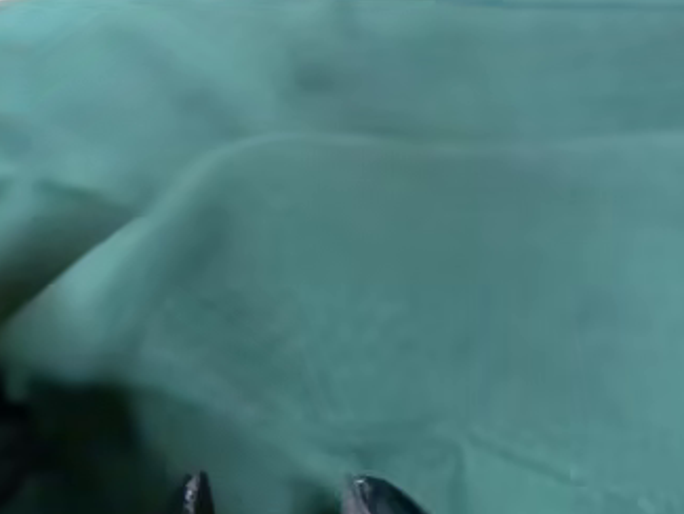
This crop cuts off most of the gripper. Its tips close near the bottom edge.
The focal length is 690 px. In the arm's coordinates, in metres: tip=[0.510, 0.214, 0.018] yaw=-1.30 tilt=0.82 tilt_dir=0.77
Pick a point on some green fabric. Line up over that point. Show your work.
Green fabric: pixel (480, 224)
Spot straight below the gripper: (365, 496)
Gap right in the picture ≈ 0.023 m
Gap up in the picture ≈ 0.046 m
Picture right, in the arm's axes = (cos(yaw), sin(yaw)) = (cos(-1.30), sin(-1.30)) = (0.267, -0.964)
Picture up, in the arm's axes = (-sin(yaw), cos(yaw)) = (0.964, 0.267)
Move = gap right × picture right + gap up × picture up = 0.023 × (0.267, -0.964) + 0.046 × (0.964, 0.267) = (0.050, -0.010) m
New position = tip + move = (0.510, 0.214) + (0.050, -0.010) = (0.560, 0.204) m
Length of the move = √(0.050² + (-0.010)²) = 0.051 m
Already lined up (within 0.02 m)? 0.051 ≥ 0.02, so no
